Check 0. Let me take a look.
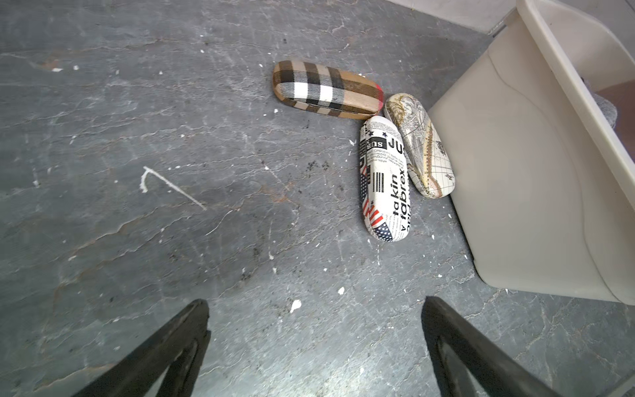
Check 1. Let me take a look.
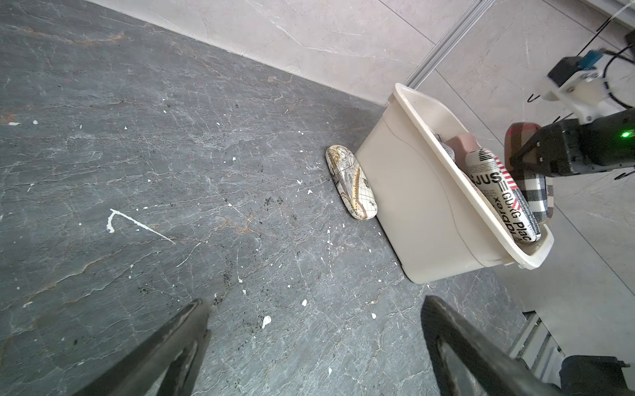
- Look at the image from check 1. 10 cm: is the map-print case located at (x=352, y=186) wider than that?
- no
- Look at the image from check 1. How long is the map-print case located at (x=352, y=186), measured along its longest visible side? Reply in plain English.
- The true length of the map-print case located at (x=352, y=186), not its pixel size, is 15.5 cm.
